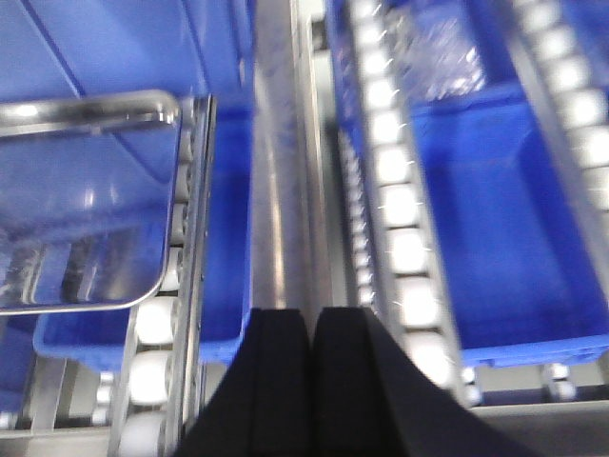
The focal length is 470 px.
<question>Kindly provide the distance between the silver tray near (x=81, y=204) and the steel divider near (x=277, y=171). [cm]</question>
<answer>16.1 centimeters</answer>
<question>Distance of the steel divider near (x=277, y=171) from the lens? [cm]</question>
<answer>31.7 centimeters</answer>
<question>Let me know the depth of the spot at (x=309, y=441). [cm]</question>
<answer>7.5 centimeters</answer>
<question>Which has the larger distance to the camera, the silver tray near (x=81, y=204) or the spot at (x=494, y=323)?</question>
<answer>The spot at (x=494, y=323)</answer>
